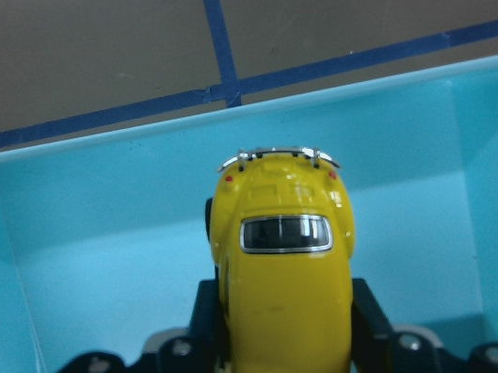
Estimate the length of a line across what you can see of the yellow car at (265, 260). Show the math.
True size ≈ 4.3 cm
Edge pixels: (214, 260), (347, 260)
Size in pixels = 347 - 214 = 133 px
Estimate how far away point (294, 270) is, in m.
0.12
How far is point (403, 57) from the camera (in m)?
0.27
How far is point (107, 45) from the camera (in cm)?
27.5
